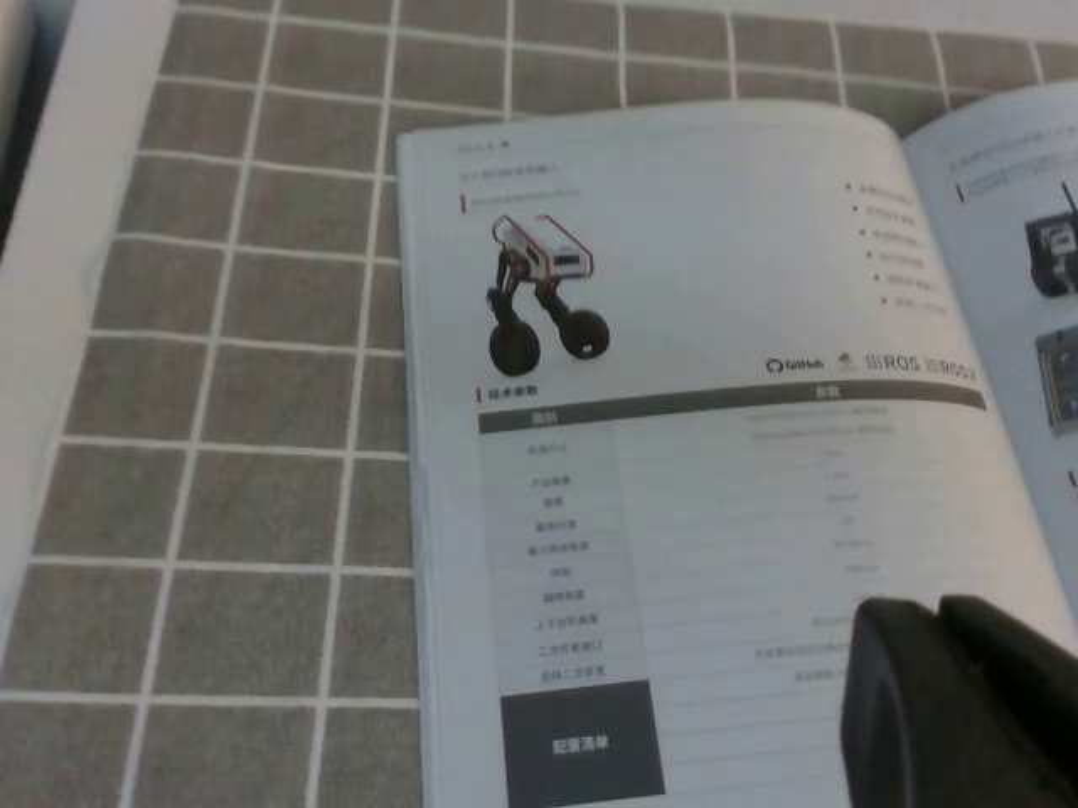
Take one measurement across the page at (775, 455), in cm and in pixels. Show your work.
True size: about 21.5 cm
Endpoints: (414, 471), (1006, 446)
Size in pixels = sqrt((1006 - 414)^2 + (471 - 446)^2) = 593 px
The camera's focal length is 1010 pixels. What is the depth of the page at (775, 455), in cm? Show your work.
Distance = focal length * true size / size in pixels = 1010 * 21.5 / 593 = 36.6 cm
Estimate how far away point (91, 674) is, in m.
0.300
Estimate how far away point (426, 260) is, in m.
0.390
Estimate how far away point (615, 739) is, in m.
0.301
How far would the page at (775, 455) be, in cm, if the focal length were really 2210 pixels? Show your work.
Distance = focal length * true size / size in pixels = 2210 * 21.5 / 593 = 80.1 cm
